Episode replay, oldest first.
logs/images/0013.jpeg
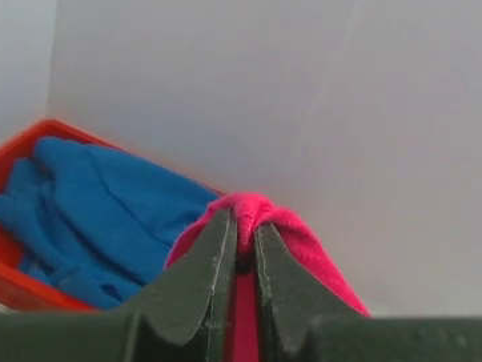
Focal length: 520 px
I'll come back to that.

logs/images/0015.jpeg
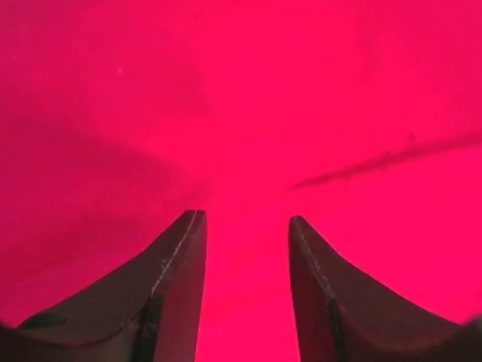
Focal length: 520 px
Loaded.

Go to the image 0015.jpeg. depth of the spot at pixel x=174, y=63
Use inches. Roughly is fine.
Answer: 7 in
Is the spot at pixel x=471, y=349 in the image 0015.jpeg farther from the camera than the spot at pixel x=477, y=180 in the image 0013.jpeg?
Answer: no
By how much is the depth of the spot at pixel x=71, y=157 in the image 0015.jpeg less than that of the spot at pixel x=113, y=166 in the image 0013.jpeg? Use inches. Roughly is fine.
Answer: 22 in
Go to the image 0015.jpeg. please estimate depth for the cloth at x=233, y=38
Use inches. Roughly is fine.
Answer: 7 in
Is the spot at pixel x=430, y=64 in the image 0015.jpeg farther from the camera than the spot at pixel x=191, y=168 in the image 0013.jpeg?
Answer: no
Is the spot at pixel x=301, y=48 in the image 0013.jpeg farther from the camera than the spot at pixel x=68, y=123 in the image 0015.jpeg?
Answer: yes
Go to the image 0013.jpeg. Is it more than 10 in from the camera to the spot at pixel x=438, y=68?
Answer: yes
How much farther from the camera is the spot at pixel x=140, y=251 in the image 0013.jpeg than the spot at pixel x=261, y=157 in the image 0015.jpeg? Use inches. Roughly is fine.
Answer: 17 in
